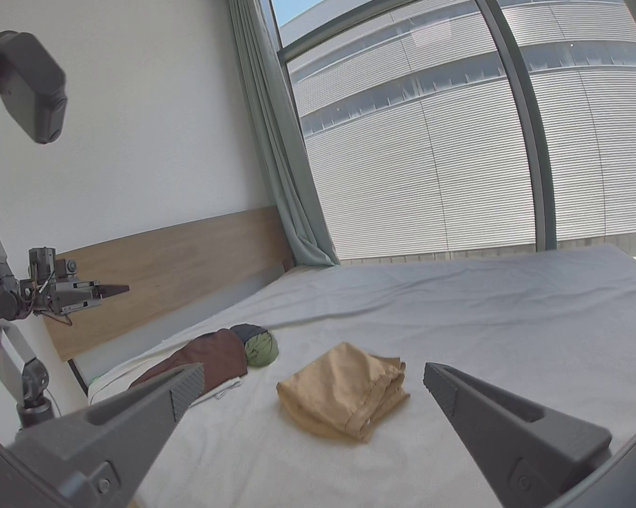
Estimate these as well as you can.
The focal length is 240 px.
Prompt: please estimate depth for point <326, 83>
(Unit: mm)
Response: 1409 mm

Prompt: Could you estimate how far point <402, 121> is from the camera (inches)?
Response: 49.6 in

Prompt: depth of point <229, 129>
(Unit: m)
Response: 1.456 m

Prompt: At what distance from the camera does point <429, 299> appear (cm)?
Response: 84.5 cm

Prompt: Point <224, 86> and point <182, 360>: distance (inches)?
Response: 67.4 in

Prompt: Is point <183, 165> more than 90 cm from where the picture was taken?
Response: yes

